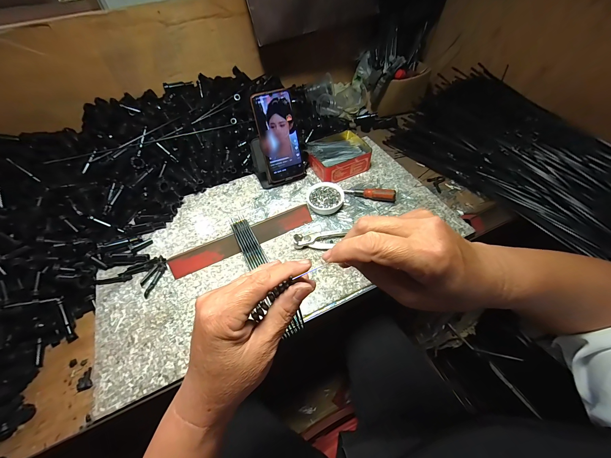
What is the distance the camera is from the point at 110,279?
1.424 ft

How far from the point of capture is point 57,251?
1.404 ft

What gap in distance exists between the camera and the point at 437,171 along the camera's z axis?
0.610 metres

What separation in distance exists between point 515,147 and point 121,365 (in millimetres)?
776

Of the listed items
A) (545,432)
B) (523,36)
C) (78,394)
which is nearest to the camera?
(545,432)

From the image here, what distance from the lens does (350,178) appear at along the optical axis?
0.580 metres

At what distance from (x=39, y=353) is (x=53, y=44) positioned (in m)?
0.559

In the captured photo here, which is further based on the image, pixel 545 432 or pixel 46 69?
pixel 46 69

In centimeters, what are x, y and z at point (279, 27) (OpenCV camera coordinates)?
(-5.6, -43.6, 55.8)

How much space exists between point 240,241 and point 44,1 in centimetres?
68.9

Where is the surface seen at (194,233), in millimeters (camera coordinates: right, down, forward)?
(-215, 8, 500)

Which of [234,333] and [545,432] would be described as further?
[545,432]

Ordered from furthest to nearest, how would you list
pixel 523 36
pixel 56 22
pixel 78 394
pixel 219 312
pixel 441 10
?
pixel 441 10
pixel 523 36
pixel 56 22
pixel 78 394
pixel 219 312

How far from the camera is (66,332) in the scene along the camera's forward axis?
408mm

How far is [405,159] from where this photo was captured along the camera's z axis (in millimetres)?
666

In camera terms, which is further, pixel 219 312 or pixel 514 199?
pixel 514 199

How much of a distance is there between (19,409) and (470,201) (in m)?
0.829

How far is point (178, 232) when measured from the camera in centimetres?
50.4

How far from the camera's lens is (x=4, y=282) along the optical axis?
0.394 metres

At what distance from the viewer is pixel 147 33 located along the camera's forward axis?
55.4 cm

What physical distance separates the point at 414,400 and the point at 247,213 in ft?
1.494

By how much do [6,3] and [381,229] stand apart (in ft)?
2.910

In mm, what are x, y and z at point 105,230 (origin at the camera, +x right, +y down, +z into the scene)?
(-372, 2, 480)
